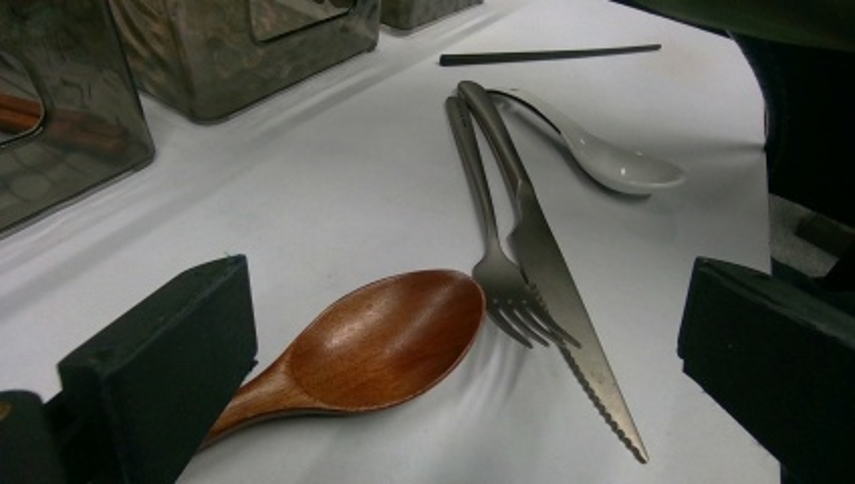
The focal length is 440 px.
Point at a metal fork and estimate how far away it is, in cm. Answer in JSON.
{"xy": [517, 313], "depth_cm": 16.5}
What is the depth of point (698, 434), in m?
0.15
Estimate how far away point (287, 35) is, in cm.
22.9
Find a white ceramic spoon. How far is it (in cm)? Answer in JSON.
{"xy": [634, 174], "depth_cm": 22.8}
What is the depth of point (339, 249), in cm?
17.7
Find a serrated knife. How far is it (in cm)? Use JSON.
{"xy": [539, 257], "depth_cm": 18.7}
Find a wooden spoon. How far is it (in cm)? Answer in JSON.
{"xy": [390, 337], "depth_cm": 14.1}
